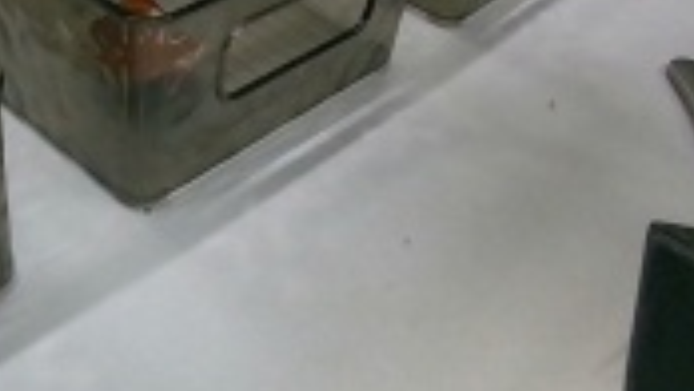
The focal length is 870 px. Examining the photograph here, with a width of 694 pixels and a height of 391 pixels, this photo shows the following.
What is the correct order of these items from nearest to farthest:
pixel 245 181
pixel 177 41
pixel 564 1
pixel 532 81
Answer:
1. pixel 177 41
2. pixel 245 181
3. pixel 532 81
4. pixel 564 1

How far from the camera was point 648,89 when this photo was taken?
40.9cm

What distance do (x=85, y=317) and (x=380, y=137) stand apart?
143 millimetres

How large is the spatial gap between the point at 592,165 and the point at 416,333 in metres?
0.124

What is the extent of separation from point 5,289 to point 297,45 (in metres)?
0.174

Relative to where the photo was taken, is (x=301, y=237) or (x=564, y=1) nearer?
(x=301, y=237)

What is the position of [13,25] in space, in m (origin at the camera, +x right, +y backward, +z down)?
(-0.115, -0.288, -0.059)

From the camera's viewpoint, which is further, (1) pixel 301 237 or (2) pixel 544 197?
(2) pixel 544 197

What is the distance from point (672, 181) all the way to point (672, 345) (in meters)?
0.287

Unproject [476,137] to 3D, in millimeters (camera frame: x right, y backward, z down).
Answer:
(51, -361, -23)

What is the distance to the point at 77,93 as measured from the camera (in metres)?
0.281

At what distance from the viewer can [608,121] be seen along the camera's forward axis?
386 mm

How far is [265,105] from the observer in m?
0.318

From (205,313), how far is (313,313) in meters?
0.035

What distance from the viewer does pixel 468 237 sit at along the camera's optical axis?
0.317 meters

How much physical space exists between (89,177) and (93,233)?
0.089 feet

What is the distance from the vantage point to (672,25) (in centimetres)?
45.6

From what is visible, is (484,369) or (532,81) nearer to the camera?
(484,369)

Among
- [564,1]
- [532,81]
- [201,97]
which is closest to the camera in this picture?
[201,97]

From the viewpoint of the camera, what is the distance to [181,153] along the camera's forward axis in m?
0.292

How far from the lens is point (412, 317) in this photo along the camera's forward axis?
0.285 metres

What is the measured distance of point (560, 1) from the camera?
456mm

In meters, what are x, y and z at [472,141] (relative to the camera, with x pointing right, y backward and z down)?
(0.049, -0.359, -0.022)
